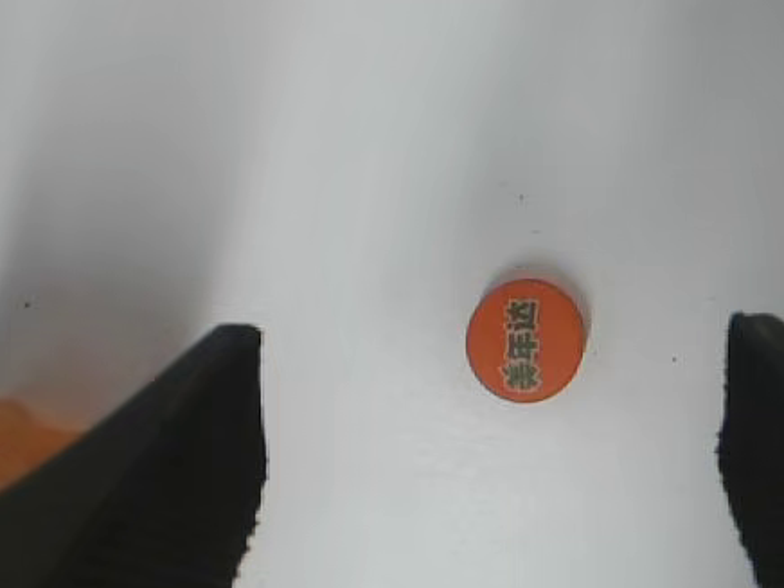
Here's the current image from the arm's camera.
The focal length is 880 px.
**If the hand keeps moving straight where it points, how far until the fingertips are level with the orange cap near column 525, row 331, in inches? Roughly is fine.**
~3 in

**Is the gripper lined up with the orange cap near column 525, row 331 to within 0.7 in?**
nope

